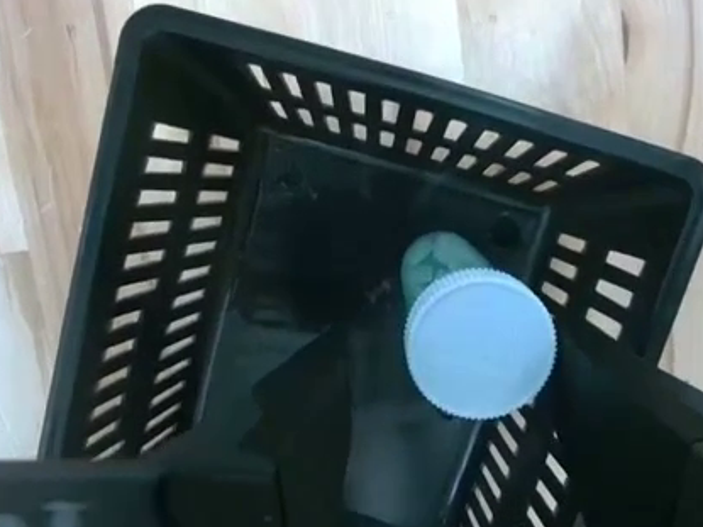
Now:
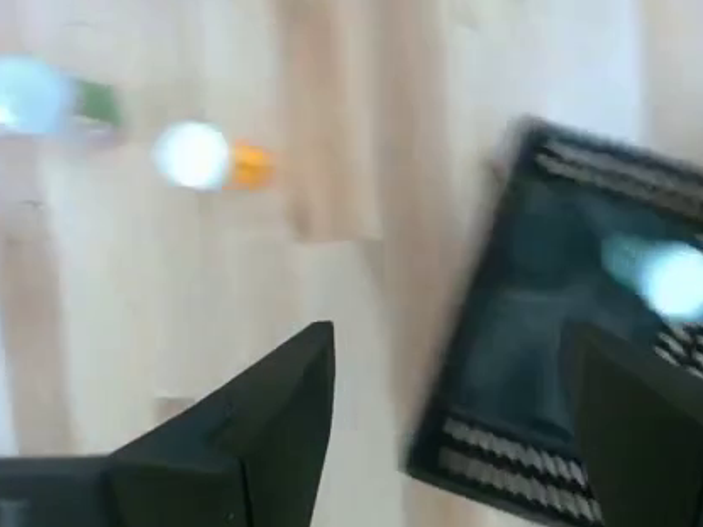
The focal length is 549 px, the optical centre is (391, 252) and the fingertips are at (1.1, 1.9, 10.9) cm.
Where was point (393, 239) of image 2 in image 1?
[47, 245]
